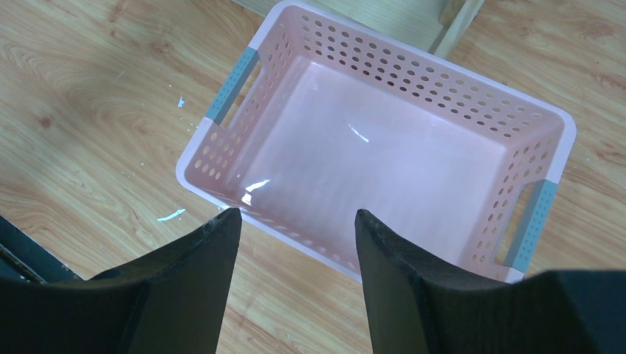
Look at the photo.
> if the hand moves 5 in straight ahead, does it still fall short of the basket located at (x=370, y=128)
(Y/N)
Y.
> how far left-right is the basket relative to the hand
2.9 in right.
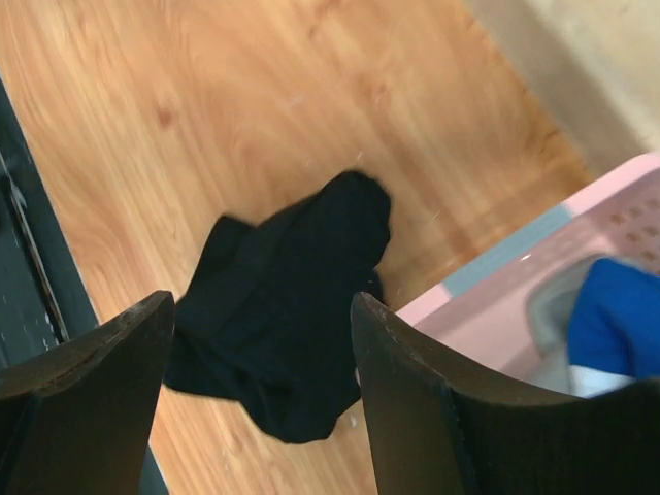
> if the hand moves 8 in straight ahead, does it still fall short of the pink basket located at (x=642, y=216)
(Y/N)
N.
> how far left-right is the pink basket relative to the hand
9.0 in right.
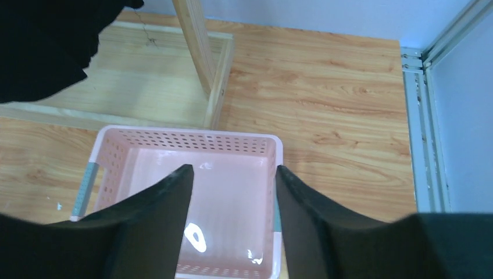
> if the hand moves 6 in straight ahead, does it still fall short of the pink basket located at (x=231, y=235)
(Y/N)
N.
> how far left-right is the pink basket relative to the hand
0.6 in left.
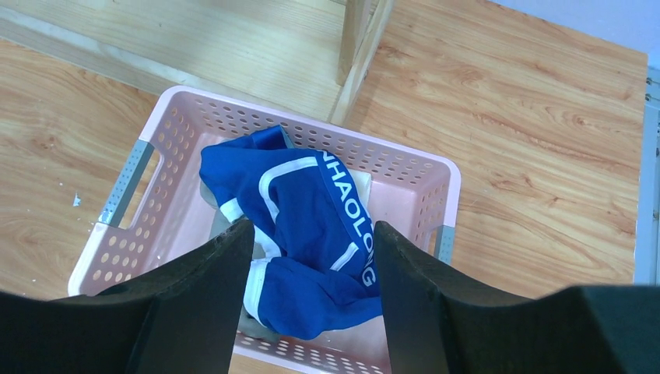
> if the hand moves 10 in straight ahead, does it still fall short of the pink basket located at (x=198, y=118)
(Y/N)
N.
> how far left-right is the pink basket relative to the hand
5.4 in left.
